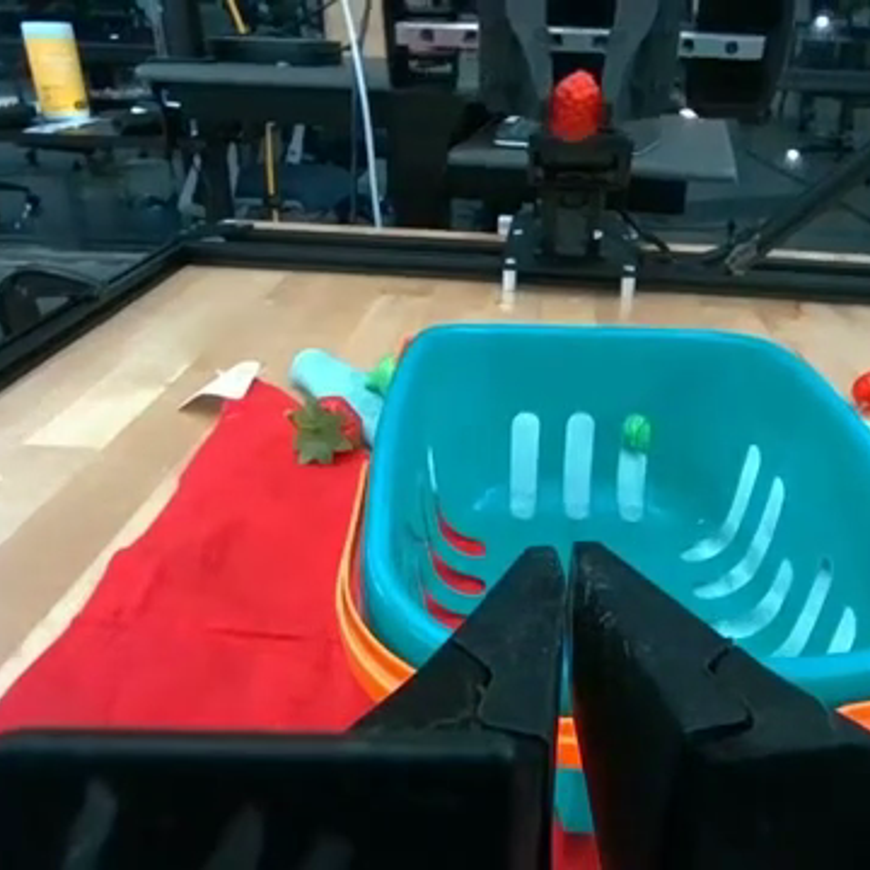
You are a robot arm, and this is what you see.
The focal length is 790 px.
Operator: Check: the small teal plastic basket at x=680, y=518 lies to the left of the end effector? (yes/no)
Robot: no
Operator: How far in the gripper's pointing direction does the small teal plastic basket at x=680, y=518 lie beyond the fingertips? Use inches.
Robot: Estimated 9.5 in.
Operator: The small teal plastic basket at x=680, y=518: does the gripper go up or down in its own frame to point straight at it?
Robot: The gripper should go down.
